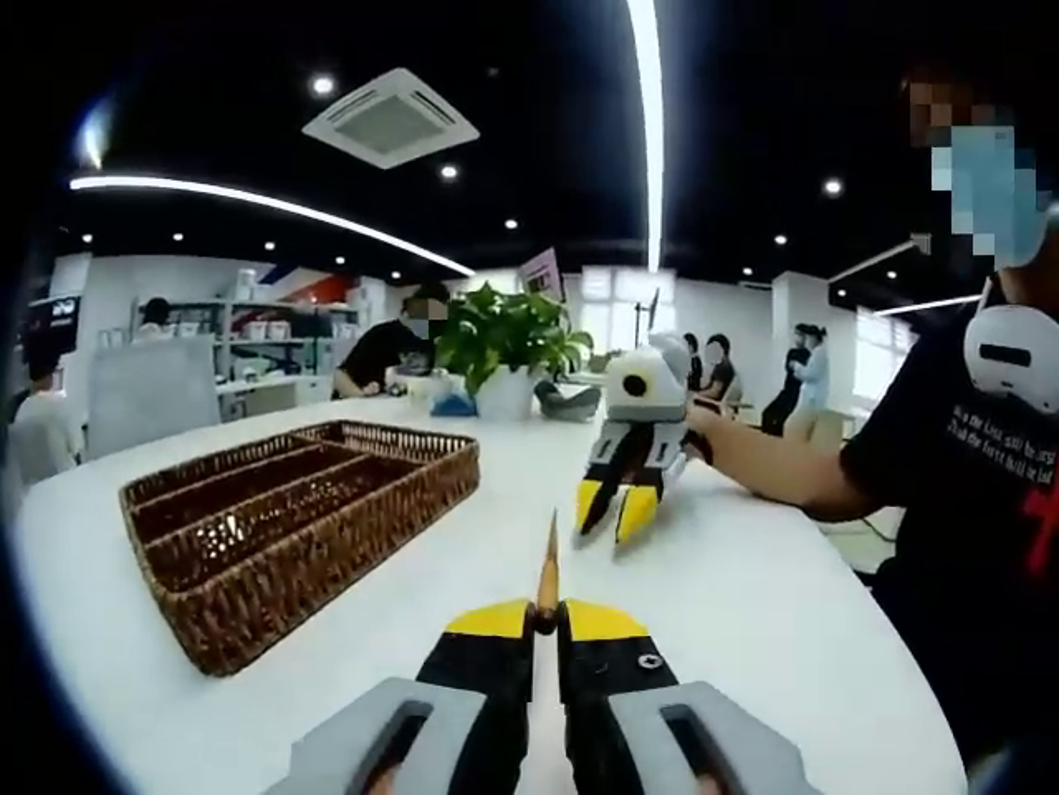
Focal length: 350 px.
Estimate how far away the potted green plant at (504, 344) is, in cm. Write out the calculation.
Physical span ~ 25.4 cm
Edge pixels: (466, 383), (549, 300)
Apparent span = sqrt((549 - 466)**2 + (383 - 300)**2) = 117 px
Depth = focal length * physical span / apparent span = 350 * 25.4 / 117 = 76.0 cm
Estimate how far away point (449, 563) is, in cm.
23.1
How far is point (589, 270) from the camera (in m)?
4.999
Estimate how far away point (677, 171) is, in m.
2.350
